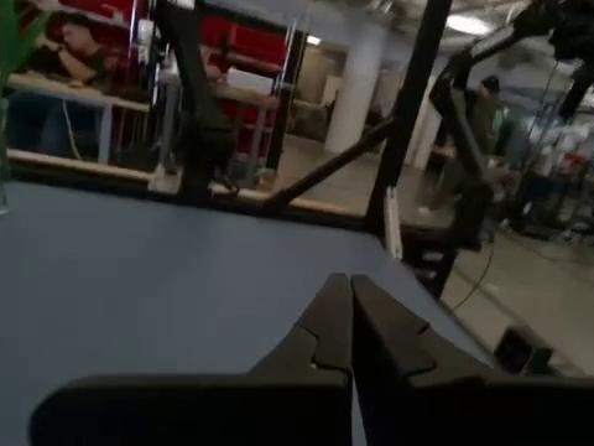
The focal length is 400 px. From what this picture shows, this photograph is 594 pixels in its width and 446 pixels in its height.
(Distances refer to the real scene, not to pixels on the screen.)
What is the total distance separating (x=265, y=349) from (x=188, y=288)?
5.25 inches

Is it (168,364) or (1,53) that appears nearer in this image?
(168,364)

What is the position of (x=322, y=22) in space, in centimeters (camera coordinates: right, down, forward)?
(32.4, -252.3, 504.7)

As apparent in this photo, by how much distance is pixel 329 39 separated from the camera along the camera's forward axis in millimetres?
5074

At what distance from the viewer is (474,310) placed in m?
2.640

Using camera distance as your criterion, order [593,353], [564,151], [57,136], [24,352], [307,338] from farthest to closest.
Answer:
1. [564,151]
2. [57,136]
3. [593,353]
4. [24,352]
5. [307,338]

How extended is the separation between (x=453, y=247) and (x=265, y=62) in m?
4.051

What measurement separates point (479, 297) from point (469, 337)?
2635mm

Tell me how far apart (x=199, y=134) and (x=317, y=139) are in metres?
4.757

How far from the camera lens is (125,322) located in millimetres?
393

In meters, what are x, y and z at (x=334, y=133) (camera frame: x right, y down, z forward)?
(0.507, -1.194, 5.328)

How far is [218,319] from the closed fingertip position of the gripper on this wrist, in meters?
0.349

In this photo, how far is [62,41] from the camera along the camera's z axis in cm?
282.7

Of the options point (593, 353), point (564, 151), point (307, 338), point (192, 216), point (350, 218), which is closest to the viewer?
point (307, 338)

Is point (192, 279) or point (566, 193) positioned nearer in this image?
point (192, 279)

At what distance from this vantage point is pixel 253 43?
14.298ft

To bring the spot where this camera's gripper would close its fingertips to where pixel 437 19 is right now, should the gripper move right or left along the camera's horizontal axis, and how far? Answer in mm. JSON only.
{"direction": "right", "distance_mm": 244}

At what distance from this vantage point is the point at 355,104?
520.5cm

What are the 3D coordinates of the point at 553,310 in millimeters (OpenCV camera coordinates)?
(1979, 672, 2958)

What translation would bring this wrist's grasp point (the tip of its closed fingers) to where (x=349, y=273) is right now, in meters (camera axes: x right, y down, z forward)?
(0.066, 0.058, 0.512)

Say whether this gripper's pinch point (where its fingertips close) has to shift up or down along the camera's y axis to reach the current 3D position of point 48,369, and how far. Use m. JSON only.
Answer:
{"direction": "down", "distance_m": 0.094}

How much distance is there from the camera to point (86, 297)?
41.6cm

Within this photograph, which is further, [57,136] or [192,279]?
[57,136]

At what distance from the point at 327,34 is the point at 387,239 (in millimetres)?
4934

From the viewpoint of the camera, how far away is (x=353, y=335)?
7.8 centimetres

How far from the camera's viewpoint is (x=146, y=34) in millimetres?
2594

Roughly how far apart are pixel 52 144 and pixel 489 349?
3.104 meters
